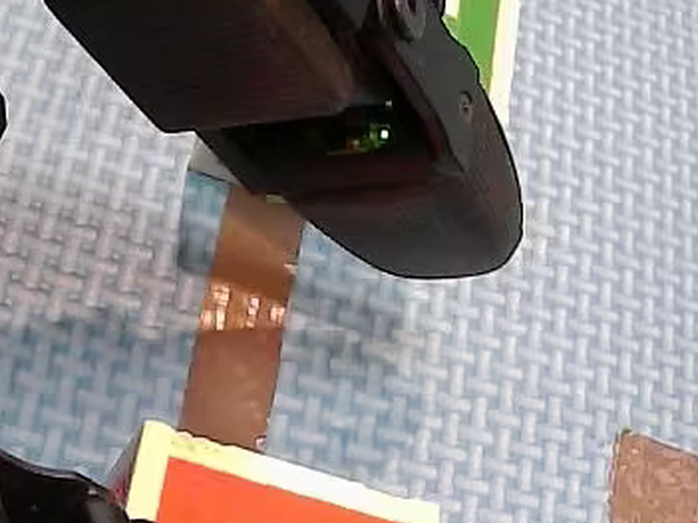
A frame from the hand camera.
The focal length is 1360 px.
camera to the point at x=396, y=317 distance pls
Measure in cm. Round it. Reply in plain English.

Seen from the camera, the point at x=396, y=317 lies at a depth of 19 centimeters.

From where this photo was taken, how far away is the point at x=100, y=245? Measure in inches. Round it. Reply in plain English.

In camera coordinates, the point at x=100, y=245 has a depth of 7 inches.

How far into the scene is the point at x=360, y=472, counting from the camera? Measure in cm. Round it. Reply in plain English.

The point at x=360, y=472 has a depth from the camera of 17 centimeters.

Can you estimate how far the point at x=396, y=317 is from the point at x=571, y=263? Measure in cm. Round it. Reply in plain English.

The 3D distance between the point at x=571, y=263 and the point at x=396, y=317 comes to 3 centimeters.

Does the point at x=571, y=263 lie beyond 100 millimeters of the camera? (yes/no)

Yes

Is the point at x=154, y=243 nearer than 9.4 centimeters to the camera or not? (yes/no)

No

